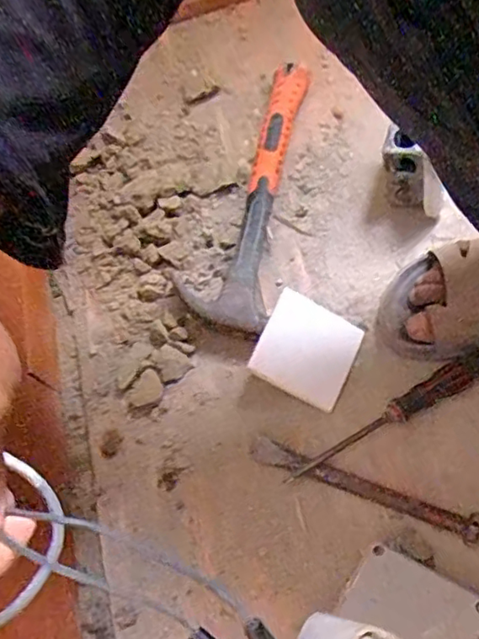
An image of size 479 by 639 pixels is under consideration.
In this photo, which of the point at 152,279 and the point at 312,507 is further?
the point at 152,279

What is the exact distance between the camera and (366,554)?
446mm

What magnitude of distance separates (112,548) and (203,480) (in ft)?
0.311

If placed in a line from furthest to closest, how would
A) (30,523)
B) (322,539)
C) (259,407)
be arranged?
1. (259,407)
2. (322,539)
3. (30,523)

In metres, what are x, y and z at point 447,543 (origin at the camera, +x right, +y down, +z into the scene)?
(0.173, 0.186, 0.443)

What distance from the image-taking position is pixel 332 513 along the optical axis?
0.462 meters

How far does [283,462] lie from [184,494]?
0.090 meters

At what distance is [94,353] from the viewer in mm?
558

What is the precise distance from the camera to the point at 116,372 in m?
0.543

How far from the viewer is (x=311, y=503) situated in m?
0.467

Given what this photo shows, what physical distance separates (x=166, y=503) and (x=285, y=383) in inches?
5.84

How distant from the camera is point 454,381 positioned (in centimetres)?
49.2

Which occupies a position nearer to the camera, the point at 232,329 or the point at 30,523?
the point at 30,523

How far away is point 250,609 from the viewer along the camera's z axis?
44.0 centimetres

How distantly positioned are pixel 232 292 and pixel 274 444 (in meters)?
0.144

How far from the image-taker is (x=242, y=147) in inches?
25.60

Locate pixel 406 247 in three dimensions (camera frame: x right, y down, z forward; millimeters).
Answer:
(165, -69, 571)

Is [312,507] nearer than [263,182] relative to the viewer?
Yes

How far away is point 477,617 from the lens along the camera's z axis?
1.333 feet

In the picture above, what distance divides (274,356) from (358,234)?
166mm

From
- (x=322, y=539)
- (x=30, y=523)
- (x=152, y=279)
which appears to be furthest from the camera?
(x=152, y=279)

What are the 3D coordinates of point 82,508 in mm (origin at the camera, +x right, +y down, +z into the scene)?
(-140, 170, 508)

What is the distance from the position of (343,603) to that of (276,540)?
7.4cm
